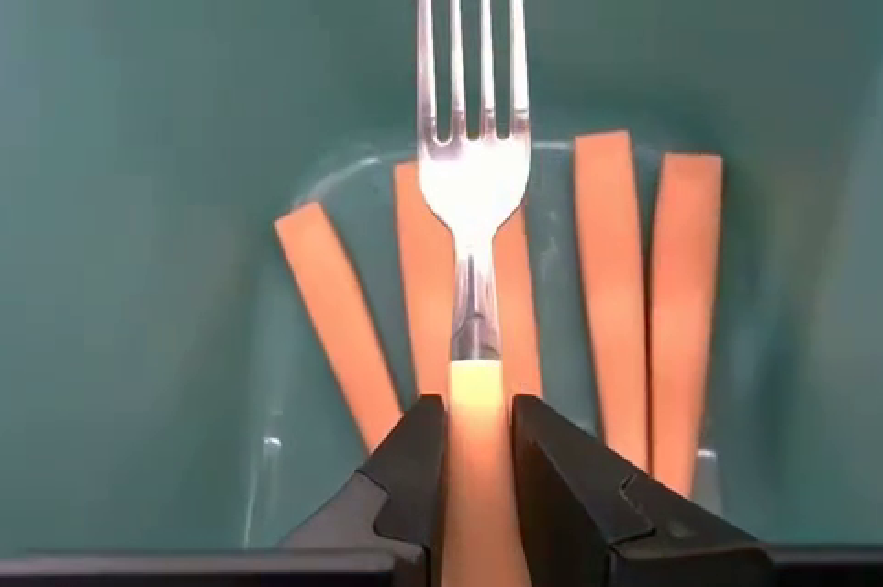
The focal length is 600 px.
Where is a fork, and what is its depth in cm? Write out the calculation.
Pixel: (470, 147)
Edges: (419, 180), (527, 180)
Apparent span = 527 - 419 = 108 px
Actual span ~ 2.0 cm
Distance = focal length * actual span / apparent span = 600 * 2.0 / 108 = 11.1 cm
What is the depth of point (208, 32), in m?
0.16
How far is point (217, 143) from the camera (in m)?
0.17
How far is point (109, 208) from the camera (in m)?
0.14
